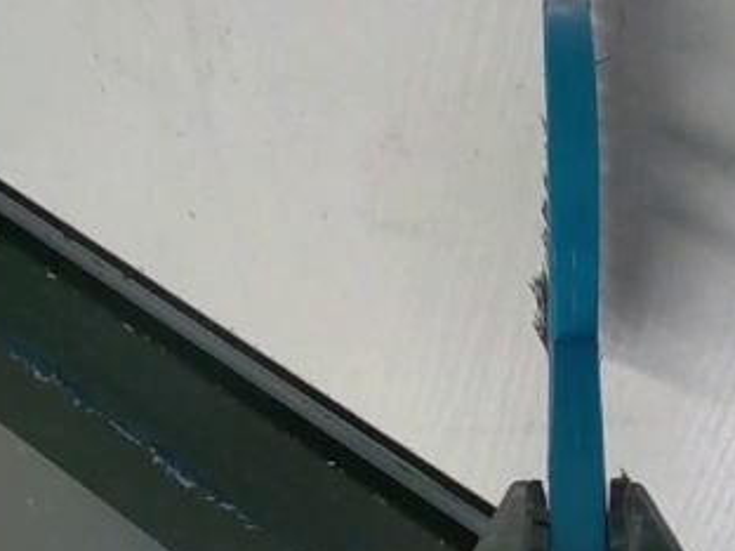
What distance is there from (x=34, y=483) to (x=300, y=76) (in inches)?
13.88

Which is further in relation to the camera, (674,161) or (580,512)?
(674,161)

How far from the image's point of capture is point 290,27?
0.295 meters

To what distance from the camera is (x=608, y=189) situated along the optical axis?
0.245m

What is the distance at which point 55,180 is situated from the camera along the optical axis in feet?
1.356

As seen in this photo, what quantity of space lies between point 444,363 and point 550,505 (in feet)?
0.643

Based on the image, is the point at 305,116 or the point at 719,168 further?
the point at 305,116

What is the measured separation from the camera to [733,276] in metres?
0.230

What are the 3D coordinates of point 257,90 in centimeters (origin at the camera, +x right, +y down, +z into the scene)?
(-2.9, -5.3, 31.5)

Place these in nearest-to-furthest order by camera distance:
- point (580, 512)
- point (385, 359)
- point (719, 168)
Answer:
point (580, 512) < point (719, 168) < point (385, 359)

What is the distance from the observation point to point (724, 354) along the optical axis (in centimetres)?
24.1

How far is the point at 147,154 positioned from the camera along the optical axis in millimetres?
366

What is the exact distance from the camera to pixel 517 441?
1.006 ft

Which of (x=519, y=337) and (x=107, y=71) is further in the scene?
(x=107, y=71)

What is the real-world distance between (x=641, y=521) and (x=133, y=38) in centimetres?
27.0

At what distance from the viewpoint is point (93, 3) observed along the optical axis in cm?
35.0

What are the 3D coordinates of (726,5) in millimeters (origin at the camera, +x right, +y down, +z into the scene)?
(74, -56, 205)

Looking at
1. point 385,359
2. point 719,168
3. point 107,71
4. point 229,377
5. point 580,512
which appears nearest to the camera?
point 580,512

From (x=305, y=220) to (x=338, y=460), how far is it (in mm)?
103

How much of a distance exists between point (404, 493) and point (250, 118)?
0.142 metres

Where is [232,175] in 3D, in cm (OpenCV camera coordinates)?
(-4.0, -3.0, 34.1)

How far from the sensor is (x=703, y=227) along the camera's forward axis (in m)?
0.230

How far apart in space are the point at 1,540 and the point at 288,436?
325 mm
